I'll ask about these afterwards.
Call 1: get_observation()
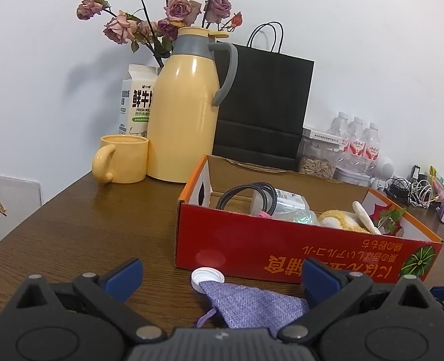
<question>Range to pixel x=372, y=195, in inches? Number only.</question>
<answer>16.3</answer>
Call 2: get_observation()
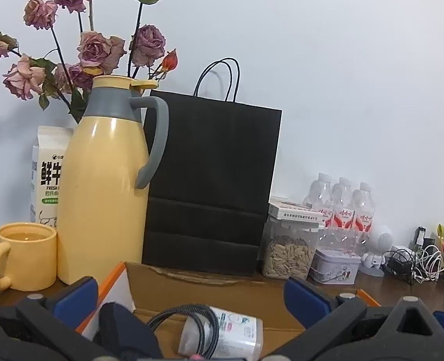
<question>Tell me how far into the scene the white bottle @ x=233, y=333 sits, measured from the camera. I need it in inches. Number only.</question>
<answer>10.6</answer>
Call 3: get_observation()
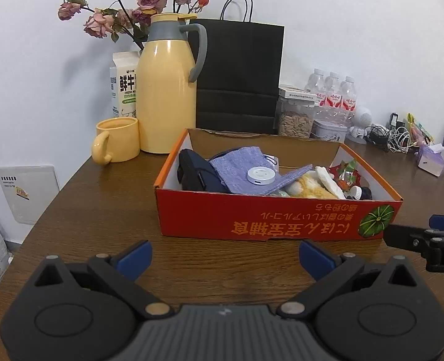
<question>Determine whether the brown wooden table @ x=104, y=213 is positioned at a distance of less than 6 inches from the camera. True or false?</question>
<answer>False.</answer>
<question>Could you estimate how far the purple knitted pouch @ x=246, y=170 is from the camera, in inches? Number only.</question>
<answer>13.1</answer>
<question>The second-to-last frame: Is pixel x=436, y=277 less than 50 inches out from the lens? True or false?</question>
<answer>True.</answer>
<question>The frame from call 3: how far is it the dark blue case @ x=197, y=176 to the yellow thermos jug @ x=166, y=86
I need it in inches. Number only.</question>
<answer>9.8</answer>
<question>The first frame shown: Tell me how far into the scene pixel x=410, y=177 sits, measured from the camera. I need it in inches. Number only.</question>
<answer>30.3</answer>
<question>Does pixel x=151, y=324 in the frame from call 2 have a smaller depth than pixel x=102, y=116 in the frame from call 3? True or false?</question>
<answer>True.</answer>
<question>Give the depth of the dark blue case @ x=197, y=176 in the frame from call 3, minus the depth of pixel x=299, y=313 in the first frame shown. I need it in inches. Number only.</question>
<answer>4.9</answer>
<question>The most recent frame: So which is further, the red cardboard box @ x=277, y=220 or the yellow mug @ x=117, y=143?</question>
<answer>yellow mug</answer>
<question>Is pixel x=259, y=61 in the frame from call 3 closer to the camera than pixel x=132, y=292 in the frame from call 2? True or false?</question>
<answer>False.</answer>
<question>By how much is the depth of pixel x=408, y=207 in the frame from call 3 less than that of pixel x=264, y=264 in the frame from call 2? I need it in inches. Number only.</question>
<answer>8.3</answer>
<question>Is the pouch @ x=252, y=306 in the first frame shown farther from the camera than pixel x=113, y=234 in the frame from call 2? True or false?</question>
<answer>False.</answer>
